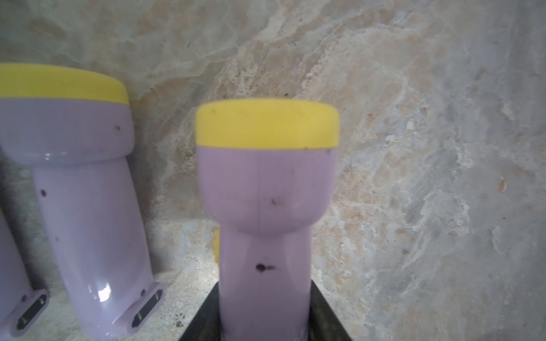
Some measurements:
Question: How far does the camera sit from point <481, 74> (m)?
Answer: About 0.128 meters.

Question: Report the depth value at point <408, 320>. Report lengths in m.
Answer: About 0.162 meters.

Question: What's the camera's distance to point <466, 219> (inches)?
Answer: About 5.9 inches.

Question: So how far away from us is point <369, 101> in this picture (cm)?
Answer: About 12.3 centimeters.

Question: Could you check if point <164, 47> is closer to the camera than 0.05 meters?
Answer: No.

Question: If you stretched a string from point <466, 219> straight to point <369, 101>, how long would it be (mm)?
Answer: About 121 millimeters.

